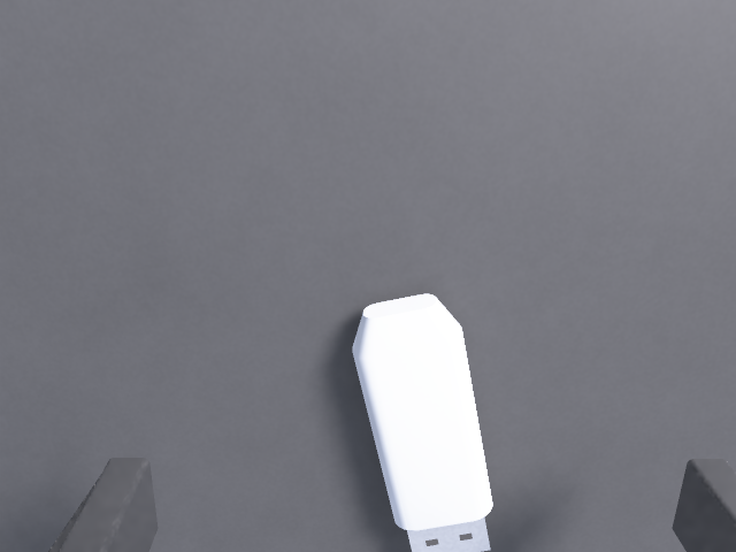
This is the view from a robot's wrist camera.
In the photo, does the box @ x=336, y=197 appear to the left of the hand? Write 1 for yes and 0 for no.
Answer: 1
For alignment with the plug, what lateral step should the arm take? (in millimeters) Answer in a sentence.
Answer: To line the gripper up with the plug, it needs to move 2 mm to the right.
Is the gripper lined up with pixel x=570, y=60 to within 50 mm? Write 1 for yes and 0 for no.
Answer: 0
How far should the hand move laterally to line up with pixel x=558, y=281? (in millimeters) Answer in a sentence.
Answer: The arm's lateral step to align the jaws with pixel x=558, y=281 is 24 mm to the right.
